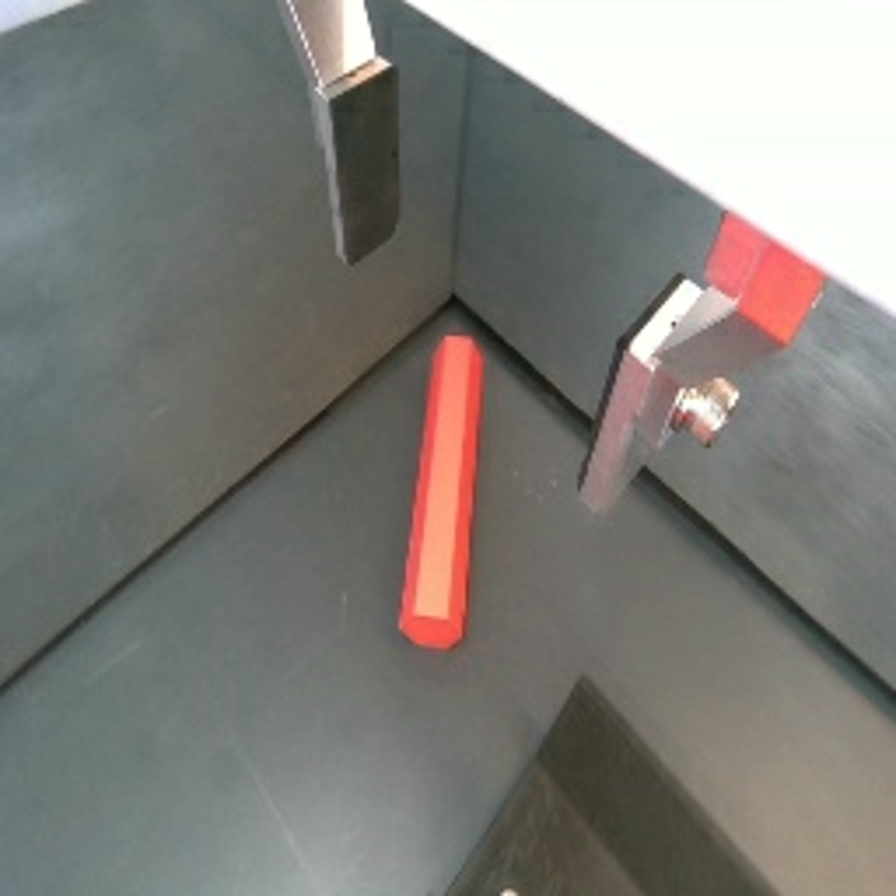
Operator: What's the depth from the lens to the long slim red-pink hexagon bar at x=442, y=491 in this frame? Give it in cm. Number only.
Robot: 30.6
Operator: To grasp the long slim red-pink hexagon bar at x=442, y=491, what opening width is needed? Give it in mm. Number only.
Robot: 33
